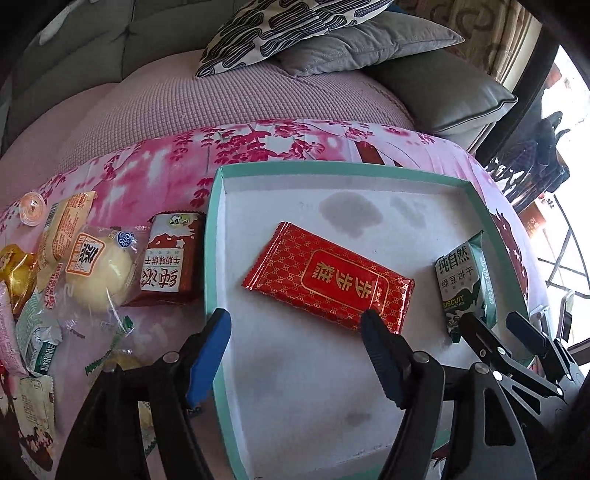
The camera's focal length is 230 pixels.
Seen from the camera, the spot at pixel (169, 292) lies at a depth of 0.125 m.
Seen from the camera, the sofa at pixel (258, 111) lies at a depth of 0.268 m.
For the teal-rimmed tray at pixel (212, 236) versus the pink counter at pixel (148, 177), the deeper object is the pink counter.
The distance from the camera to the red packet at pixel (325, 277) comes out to 0.150 m.
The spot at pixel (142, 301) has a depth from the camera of 0.120 m.
